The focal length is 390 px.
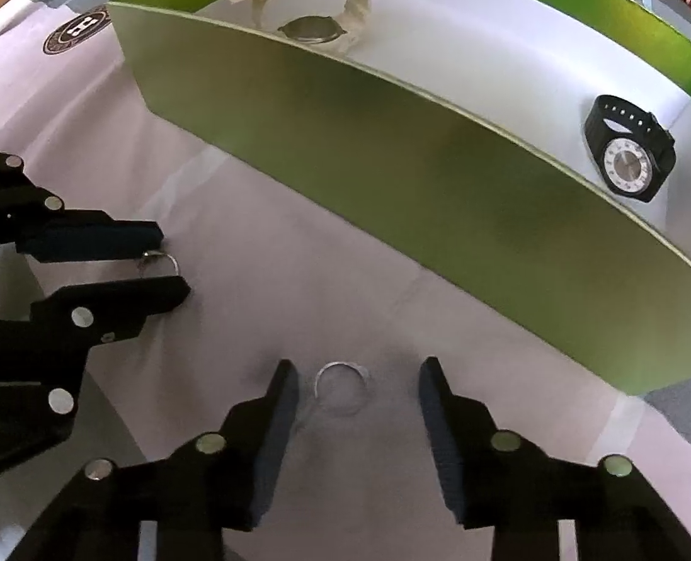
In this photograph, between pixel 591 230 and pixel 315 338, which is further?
pixel 315 338

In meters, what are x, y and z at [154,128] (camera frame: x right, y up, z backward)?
(-0.099, 0.078, -0.171)

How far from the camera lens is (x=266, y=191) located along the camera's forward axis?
0.154 metres

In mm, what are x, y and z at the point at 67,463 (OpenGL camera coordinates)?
(-105, -69, -106)

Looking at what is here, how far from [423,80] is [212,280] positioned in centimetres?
14.9

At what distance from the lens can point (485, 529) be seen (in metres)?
0.103

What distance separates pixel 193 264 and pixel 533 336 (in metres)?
0.130

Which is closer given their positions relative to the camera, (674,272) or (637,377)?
(674,272)

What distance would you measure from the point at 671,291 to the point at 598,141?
0.385 feet

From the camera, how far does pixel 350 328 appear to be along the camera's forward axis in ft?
0.432

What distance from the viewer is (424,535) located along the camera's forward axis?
0.103m

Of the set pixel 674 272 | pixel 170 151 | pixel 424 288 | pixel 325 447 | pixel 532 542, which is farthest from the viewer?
pixel 170 151

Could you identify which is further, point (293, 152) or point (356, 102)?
point (293, 152)

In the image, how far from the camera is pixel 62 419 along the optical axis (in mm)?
70

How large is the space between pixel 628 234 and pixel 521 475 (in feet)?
0.191

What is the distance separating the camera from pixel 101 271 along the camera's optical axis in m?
0.139

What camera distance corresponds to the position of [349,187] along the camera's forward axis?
0.129m

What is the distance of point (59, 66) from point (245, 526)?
33.0 cm

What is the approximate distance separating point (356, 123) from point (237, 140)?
6.8 cm

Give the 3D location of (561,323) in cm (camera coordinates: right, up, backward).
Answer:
(7.1, -1.5, -11.4)

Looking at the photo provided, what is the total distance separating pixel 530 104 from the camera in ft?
0.597

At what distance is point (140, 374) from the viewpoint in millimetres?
123

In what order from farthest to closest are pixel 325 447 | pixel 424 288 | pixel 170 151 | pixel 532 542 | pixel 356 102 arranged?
pixel 170 151
pixel 424 288
pixel 325 447
pixel 356 102
pixel 532 542
